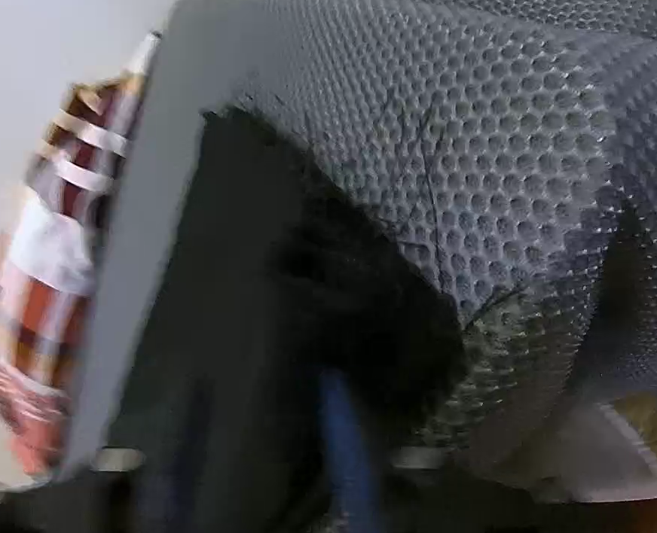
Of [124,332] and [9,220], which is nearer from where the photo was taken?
[124,332]

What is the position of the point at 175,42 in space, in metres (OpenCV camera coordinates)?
(-0.159, -0.242, 0.438)

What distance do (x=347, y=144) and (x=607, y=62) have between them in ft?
0.307

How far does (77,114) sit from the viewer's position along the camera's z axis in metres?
0.589

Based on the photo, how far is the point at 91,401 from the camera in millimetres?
528

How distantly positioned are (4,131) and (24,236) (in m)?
0.180

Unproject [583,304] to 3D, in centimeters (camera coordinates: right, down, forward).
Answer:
(6.4, 1.0, 10.2)

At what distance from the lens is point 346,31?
0.556ft

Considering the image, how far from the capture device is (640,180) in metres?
0.087

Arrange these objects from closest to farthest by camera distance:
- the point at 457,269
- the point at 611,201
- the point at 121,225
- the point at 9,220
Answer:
1. the point at 611,201
2. the point at 457,269
3. the point at 121,225
4. the point at 9,220

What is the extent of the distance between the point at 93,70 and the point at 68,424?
23.73 inches

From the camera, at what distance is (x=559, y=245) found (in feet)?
0.301

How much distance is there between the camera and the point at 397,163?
137mm

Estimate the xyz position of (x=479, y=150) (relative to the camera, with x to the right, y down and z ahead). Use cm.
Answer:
(3.9, -2.9, 11.2)

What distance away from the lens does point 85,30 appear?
0.557m

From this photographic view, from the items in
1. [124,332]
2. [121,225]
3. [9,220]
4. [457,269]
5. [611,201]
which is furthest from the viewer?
[9,220]

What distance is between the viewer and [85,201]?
54.5 centimetres

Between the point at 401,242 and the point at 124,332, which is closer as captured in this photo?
the point at 401,242

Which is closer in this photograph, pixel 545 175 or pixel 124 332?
pixel 545 175

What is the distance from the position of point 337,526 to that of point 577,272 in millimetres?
98

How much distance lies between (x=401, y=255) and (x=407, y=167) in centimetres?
2.6

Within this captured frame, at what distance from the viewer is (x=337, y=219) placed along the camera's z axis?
0.145 meters
